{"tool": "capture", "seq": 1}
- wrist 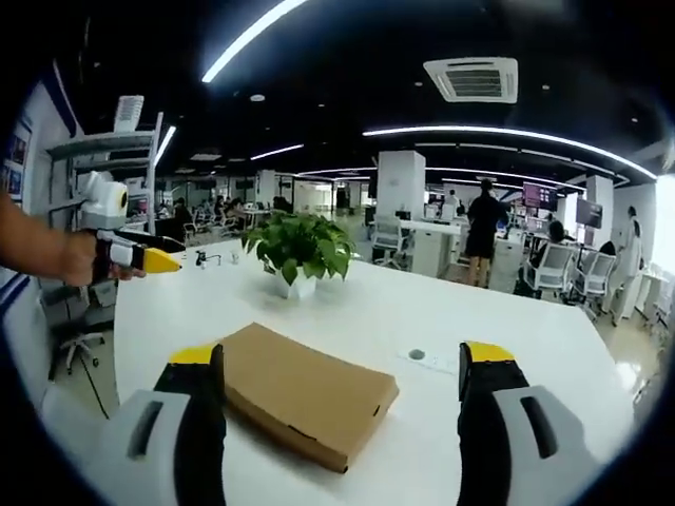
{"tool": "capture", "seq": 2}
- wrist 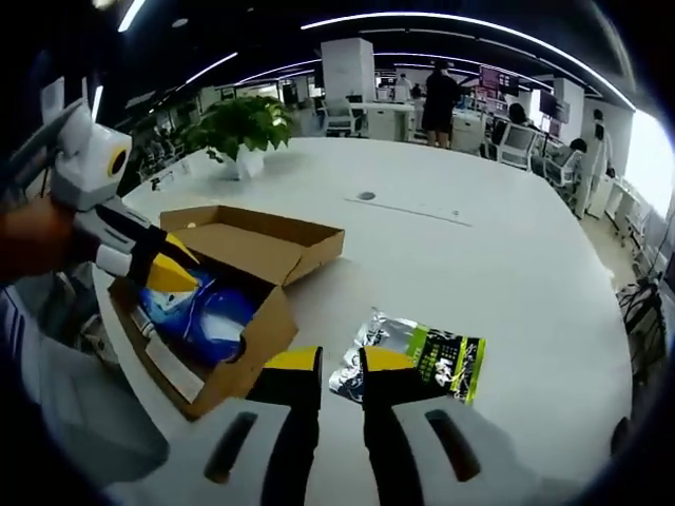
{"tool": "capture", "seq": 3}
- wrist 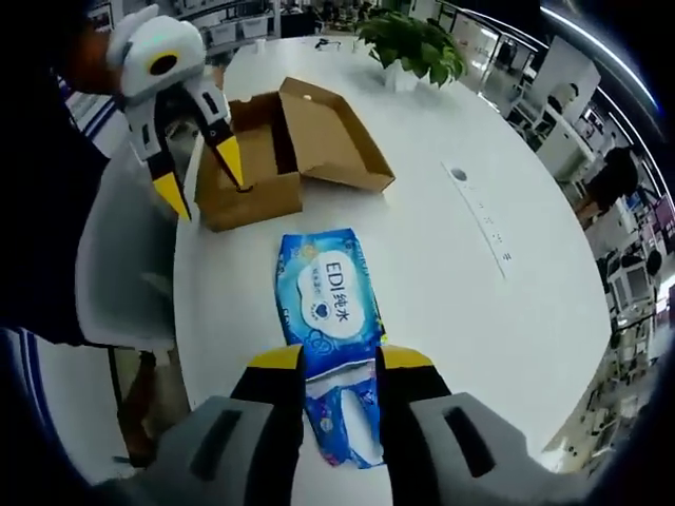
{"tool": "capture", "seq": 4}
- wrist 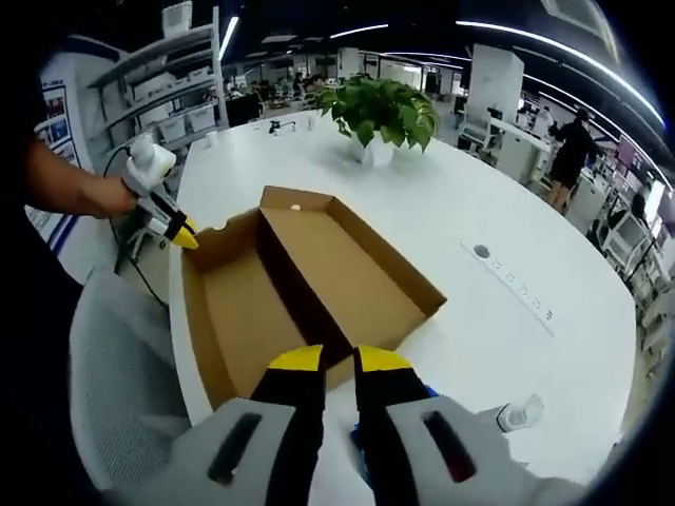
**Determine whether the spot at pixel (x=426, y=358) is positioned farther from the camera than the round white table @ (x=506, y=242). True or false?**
False.

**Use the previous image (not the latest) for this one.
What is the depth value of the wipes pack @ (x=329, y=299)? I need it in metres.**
About 0.26 m from the camera.

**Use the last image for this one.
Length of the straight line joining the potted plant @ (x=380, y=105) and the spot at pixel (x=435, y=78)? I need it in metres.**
~6.04 m

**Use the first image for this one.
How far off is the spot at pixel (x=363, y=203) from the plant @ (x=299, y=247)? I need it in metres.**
Best guess: 5.25 m.

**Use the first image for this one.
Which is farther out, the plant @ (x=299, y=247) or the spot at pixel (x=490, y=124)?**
Looks like the spot at pixel (x=490, y=124).

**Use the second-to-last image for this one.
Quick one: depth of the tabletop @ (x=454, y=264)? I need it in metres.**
0.33 m, roughly.

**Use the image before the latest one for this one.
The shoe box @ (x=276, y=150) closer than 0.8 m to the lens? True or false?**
True.

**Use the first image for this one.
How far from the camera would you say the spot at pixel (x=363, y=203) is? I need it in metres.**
It's roughly 5.72 m from the lens.

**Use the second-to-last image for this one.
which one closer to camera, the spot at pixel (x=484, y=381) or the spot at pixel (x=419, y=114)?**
the spot at pixel (x=484, y=381)

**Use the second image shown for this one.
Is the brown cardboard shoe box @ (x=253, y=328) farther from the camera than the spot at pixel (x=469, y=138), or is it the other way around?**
Looks like the spot at pixel (x=469, y=138).

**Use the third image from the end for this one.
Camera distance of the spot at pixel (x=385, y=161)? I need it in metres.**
The depth is 0.70 m.

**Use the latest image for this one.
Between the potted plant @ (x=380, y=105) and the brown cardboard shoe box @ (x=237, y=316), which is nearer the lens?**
the brown cardboard shoe box

